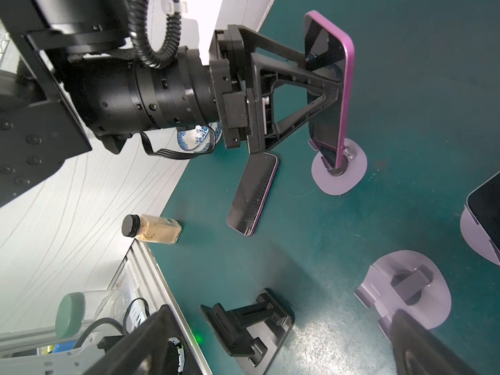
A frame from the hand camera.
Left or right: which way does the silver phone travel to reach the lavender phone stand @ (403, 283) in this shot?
right
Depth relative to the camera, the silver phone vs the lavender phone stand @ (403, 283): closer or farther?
farther
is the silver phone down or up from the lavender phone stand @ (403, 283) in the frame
up
